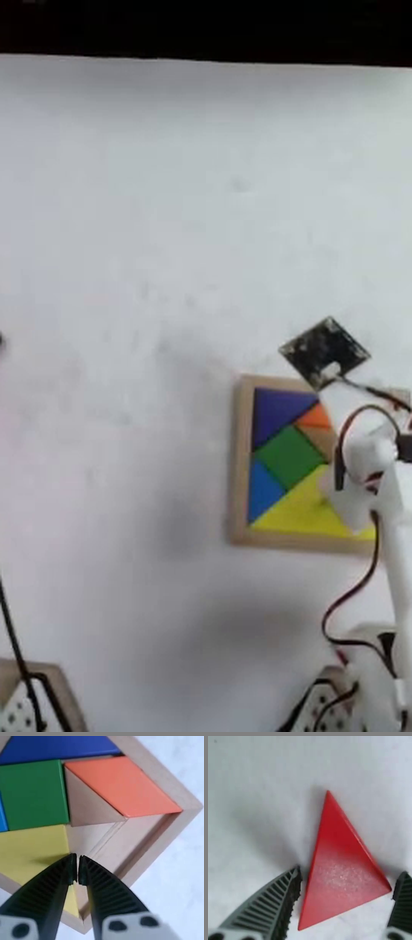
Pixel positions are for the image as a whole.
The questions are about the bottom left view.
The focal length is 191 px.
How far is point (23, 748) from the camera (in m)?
0.10
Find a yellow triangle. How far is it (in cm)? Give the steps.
Location: (18, 853)
Endpoints: (7, 831), (13, 880)
Size in the image = sqrt((13 - 7)^2 + (880 - 831)^2) = 49 px
True size ≈ 3.3 cm
Depth = focal length * true size / size in the image = 191 * 3.3 / 49 = 12.9 cm
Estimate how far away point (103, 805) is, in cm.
11.6
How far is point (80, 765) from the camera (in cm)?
10.8
